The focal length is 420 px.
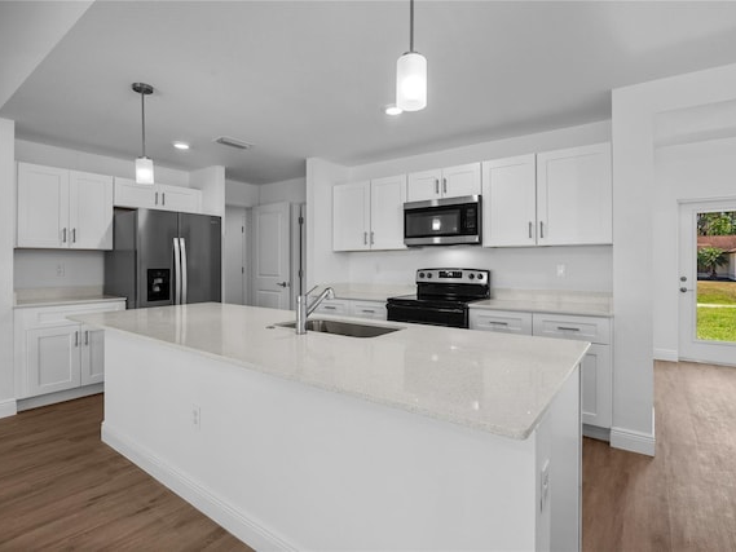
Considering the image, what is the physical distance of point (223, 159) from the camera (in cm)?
468

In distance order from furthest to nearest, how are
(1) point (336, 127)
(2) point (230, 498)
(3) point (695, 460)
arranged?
(1) point (336, 127)
(3) point (695, 460)
(2) point (230, 498)

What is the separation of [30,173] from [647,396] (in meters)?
5.14

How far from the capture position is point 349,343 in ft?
6.01

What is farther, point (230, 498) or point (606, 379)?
point (606, 379)

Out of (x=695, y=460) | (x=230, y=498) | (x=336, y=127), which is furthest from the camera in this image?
(x=336, y=127)

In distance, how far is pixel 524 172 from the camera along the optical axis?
3.55 meters

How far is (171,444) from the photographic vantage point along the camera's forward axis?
2.34 metres

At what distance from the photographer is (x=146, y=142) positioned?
3985 mm

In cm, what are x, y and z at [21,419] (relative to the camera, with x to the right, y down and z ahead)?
(-277, 115, 334)

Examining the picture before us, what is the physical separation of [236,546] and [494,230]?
3016 millimetres

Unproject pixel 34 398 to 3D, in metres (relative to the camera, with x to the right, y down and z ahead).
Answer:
(-2.86, 1.05, 3.58)

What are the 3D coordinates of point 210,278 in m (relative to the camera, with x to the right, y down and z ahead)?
(-1.72, 0.03, 4.57)

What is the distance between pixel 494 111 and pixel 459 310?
1608mm

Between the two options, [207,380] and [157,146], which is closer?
[207,380]

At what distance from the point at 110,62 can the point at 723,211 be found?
6047 mm

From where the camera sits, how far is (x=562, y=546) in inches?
60.0

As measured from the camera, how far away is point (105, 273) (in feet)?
14.7

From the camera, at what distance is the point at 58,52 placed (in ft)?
7.69

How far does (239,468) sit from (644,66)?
320 centimetres

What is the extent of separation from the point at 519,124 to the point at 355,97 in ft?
4.97

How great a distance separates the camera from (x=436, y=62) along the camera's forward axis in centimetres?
248

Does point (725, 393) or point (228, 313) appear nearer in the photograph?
point (228, 313)
